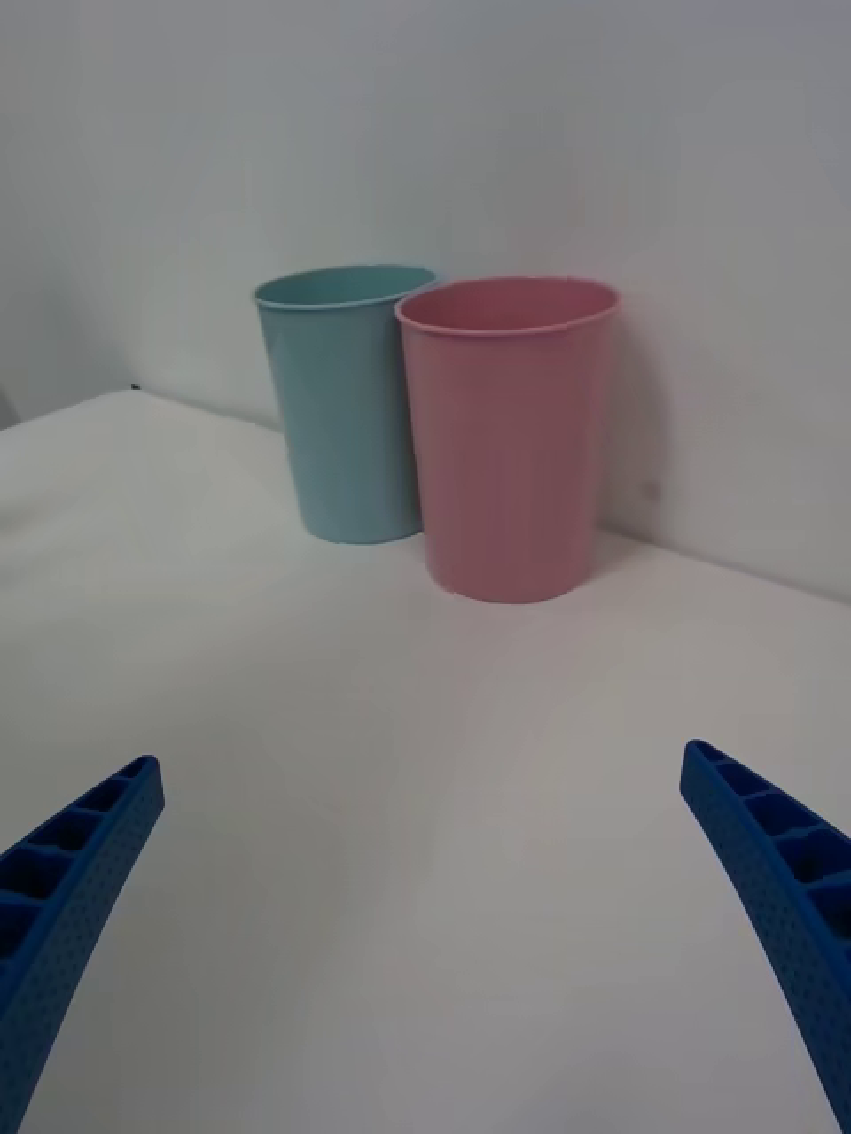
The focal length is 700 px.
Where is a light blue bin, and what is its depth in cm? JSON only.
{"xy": [346, 403], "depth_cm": 57.9}
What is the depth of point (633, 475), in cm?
60.8
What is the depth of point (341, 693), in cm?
49.4
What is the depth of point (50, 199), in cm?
101.7
